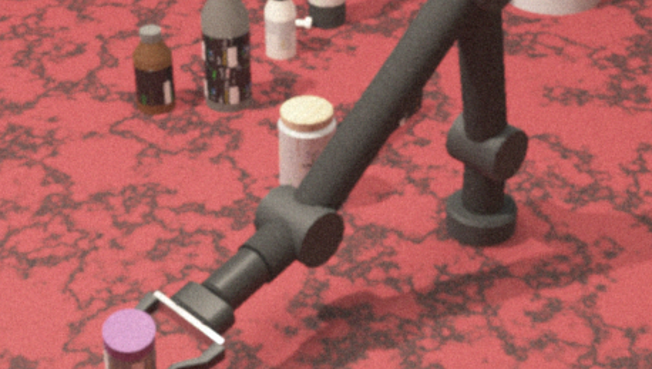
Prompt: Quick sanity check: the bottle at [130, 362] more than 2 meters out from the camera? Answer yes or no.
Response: No

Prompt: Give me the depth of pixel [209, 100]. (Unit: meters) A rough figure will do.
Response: 1.7

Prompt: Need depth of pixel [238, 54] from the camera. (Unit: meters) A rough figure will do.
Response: 1.6

